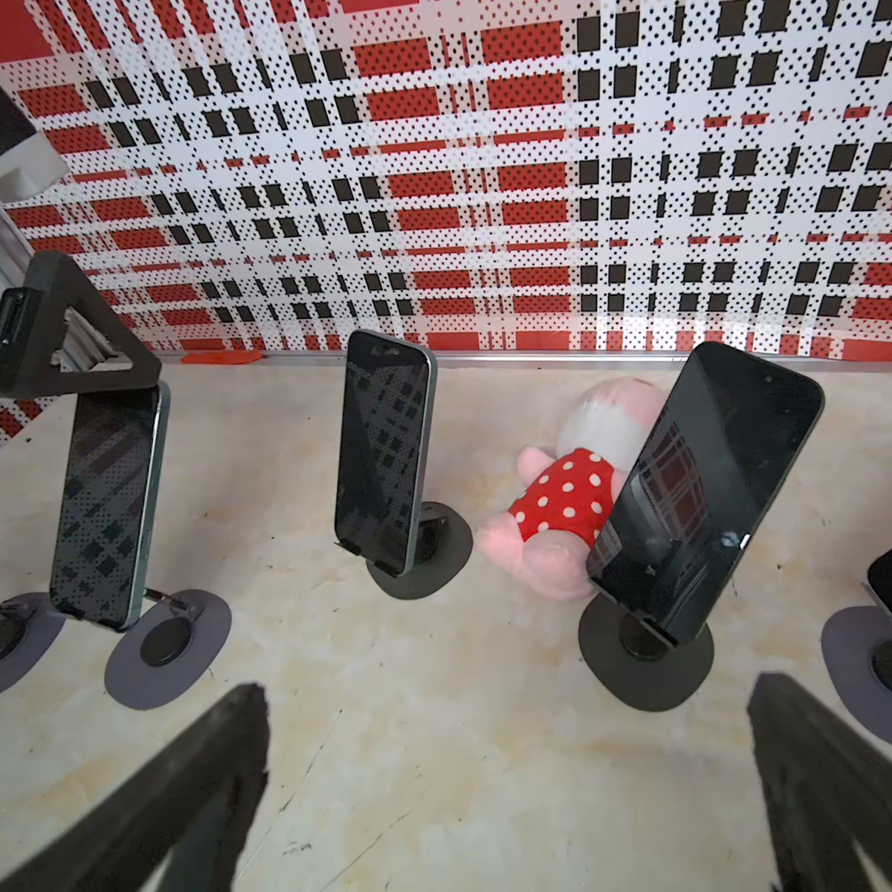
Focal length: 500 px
Prompt: Dragging the mouse pointer from the fuzzy pink plush toy to the dark phone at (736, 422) in this image, which way would it move, left or right?
a) right
b) left
Response: a

Prompt: In standard pixel coordinates, does the dark phone have a smaller x-coordinate than the fuzzy pink plush toy?
a) yes
b) no
Response: b

Prompt: For someone behind the camera facing the same way, is the stand at (652, 673) on their right-hand side?
a) yes
b) no
Response: a

Prompt: Starting from the middle of the photo, should the arm slide right or left to avoid the stand at (652, 673)?
a) left
b) right
Response: a

